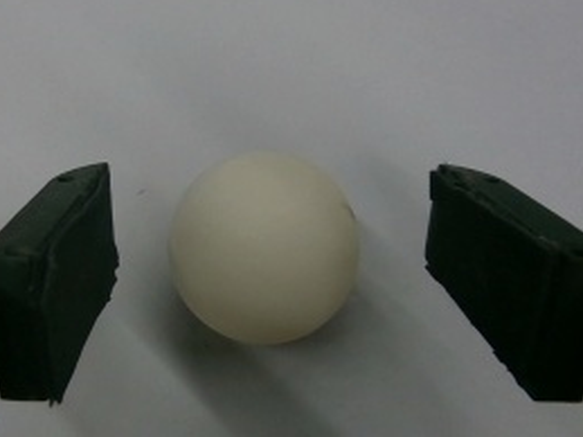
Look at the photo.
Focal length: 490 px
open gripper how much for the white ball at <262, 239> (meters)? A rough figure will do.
That'd be about 0.04 m.

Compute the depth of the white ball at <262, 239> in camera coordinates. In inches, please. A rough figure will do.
The camera is 4 in from the white ball at <262, 239>.

